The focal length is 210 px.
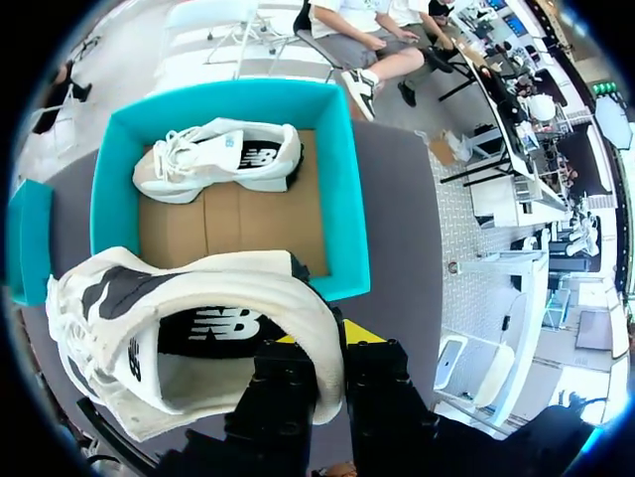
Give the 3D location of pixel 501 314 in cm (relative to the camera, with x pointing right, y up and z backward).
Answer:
(231.7, -95.6, -203.5)

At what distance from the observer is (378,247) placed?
0.423 metres

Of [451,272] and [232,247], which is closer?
[232,247]

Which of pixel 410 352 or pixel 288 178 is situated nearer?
pixel 288 178

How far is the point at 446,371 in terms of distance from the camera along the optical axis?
1.002m

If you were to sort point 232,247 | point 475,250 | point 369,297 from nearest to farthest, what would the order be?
point 232,247 → point 369,297 → point 475,250

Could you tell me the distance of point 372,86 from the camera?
2.364ft

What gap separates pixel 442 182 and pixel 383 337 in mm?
1596

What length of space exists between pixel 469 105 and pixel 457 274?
236.1cm

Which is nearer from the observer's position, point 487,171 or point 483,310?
point 487,171

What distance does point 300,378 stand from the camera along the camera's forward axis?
73 mm

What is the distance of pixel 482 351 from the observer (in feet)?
6.045

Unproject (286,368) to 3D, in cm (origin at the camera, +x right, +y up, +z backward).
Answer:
(-1.9, -5.1, -7.4)

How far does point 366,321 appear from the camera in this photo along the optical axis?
0.411m

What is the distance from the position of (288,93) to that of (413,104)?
186.5 centimetres

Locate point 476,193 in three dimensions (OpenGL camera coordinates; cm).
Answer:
(143.7, 50.7, -166.9)

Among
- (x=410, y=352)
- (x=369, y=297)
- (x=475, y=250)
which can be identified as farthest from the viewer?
(x=475, y=250)

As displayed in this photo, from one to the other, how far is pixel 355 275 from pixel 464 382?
2.713m

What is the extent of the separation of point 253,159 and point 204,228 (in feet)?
0.458

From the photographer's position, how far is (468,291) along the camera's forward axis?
168.2cm

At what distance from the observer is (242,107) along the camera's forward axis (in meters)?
0.254

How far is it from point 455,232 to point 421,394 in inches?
60.33

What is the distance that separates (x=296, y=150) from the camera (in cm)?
25.8
